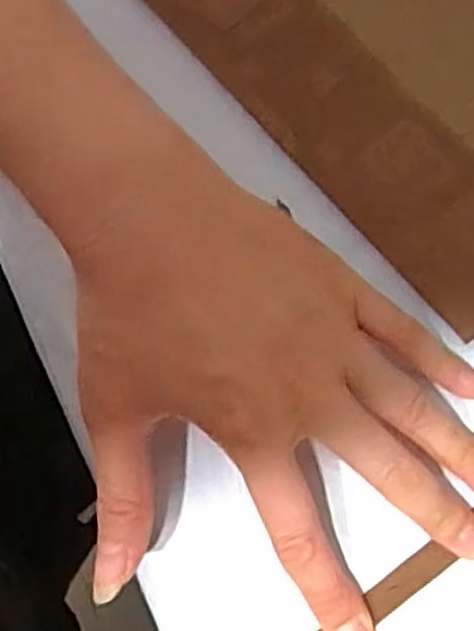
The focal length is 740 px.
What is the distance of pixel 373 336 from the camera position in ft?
0.880

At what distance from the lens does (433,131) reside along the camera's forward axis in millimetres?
307

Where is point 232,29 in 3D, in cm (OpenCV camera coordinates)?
(-0.2, -13.0, 32.9)

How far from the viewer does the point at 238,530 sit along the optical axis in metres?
0.306

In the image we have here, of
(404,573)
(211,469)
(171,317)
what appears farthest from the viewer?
(211,469)

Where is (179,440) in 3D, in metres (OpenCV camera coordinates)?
(-0.021, 0.046, 0.295)

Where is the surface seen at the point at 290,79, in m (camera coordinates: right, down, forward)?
(0.024, -0.105, 0.321)

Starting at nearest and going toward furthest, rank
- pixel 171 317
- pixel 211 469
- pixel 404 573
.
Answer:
pixel 171 317 < pixel 404 573 < pixel 211 469

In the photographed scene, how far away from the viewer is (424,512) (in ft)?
0.860

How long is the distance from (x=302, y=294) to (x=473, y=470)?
0.296ft

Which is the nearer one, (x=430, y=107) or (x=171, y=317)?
(x=171, y=317)

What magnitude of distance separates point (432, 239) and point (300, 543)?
0.128 metres

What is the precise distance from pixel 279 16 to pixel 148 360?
174 millimetres

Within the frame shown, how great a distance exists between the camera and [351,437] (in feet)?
0.851

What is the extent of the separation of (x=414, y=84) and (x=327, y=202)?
6.7 centimetres

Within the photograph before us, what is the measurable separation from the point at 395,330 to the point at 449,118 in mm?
101

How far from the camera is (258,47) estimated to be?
1.068ft

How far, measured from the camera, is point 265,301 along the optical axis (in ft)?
0.828

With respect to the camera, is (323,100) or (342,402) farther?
(323,100)

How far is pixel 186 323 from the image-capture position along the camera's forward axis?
0.247 m

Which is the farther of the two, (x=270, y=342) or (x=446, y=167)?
(x=446, y=167)

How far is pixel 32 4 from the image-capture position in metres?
0.231

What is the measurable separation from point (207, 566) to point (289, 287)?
4.64 inches
